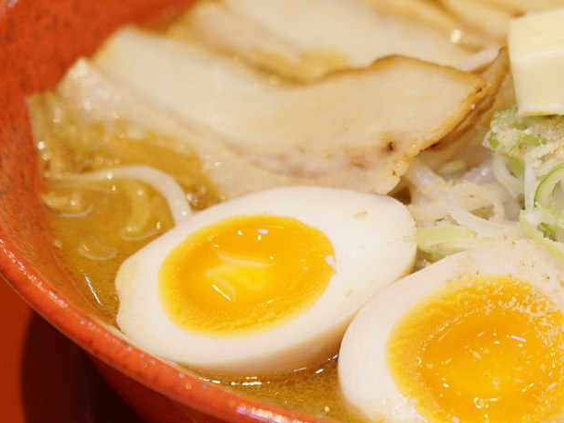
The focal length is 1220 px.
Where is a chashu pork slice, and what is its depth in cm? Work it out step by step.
Position in the image: (300, 115)
Edge pixels: (96, 65), (450, 132)
Span in the image = √((450 − 96)² + (132 − 65)²) = 360 px
Real span ≈ 7.1 cm
Depth = focal length × real span / span in the image = 1220 × 7.1 / 360 = 24.1 cm
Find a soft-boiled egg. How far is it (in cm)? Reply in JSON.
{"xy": [496, 347], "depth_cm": 19.9}
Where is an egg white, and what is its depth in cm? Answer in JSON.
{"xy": [526, 262], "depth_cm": 20.6}
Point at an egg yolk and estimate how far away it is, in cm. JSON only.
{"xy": [485, 357], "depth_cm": 19.8}
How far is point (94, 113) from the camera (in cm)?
24.7
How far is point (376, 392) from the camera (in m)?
0.192
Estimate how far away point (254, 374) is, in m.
0.201
